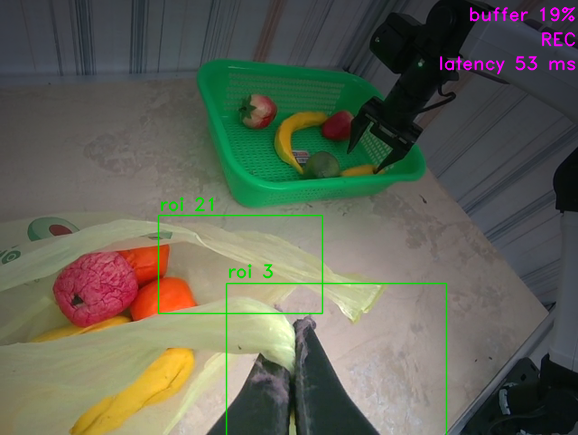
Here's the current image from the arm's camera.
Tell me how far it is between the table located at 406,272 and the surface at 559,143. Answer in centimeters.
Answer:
38.6 cm
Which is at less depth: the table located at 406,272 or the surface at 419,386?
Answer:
The surface at 419,386
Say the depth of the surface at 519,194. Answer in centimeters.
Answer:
71.8 cm
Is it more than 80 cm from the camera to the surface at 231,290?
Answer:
No
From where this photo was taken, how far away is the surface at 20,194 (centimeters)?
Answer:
42.6 cm
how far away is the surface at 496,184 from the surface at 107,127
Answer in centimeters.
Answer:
75.8 cm
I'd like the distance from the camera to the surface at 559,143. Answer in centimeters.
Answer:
64.7 cm
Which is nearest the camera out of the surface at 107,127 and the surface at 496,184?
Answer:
The surface at 107,127
